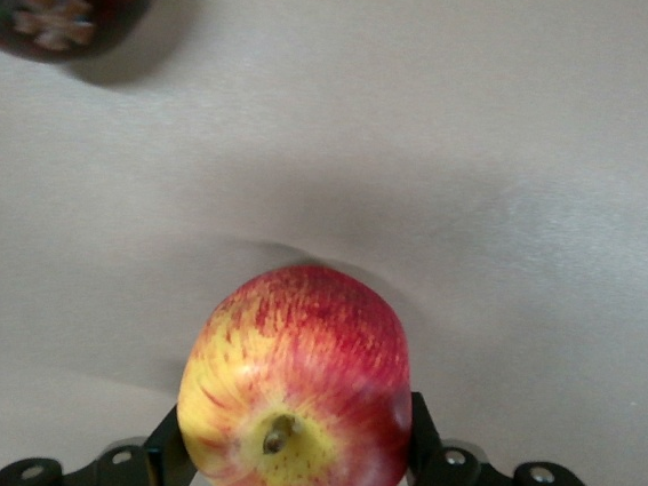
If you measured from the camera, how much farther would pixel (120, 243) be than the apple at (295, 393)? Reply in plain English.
Pixel (120, 243) is farther by 2.1 in.
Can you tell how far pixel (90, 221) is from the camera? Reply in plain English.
Maybe 6.4 in.
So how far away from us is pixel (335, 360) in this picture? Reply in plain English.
Pixel (335, 360) sits about 4.4 in away.
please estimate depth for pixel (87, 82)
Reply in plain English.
It's roughly 6.0 in from the lens.
